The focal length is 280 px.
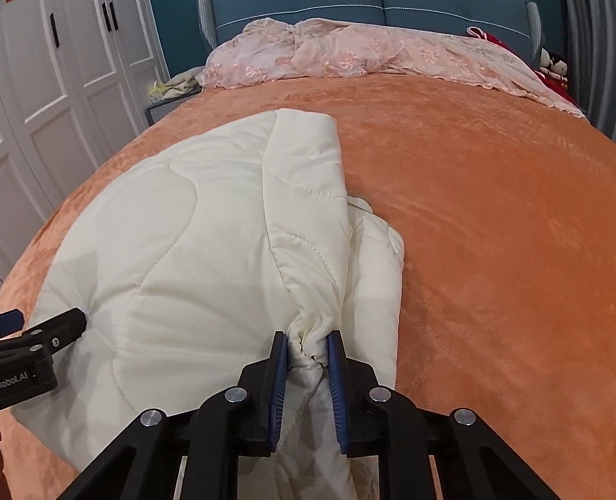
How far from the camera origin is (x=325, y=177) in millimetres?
162

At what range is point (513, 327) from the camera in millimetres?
155

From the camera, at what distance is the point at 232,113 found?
2.084ft

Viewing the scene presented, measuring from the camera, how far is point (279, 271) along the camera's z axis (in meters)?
0.13

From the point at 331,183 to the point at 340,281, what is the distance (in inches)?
2.43

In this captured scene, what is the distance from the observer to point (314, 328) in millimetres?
114

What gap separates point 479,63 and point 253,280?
1267mm

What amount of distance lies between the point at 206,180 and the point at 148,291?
7.7cm

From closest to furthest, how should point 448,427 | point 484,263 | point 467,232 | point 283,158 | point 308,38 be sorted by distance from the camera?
point 448,427 < point 283,158 < point 484,263 < point 467,232 < point 308,38

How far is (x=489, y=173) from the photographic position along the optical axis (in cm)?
30.6

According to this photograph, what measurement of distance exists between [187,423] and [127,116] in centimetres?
175.0

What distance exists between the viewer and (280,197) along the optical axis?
150 millimetres

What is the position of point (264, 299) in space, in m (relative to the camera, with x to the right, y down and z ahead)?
(-0.019, 0.022, 0.121)

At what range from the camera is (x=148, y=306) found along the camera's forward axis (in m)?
0.11

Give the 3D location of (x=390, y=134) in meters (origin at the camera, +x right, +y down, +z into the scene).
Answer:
(0.131, -0.188, 0.411)

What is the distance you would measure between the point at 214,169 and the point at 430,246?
180mm

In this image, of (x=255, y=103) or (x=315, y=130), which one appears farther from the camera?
(x=255, y=103)

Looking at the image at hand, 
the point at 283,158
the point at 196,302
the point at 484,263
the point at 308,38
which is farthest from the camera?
the point at 308,38

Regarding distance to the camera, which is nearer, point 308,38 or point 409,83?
point 409,83

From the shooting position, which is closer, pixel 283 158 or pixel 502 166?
pixel 283 158

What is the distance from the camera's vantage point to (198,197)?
14.9 centimetres

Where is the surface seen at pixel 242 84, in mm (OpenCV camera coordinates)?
(-255, -660, 945)

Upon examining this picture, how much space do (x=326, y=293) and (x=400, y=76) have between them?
990mm
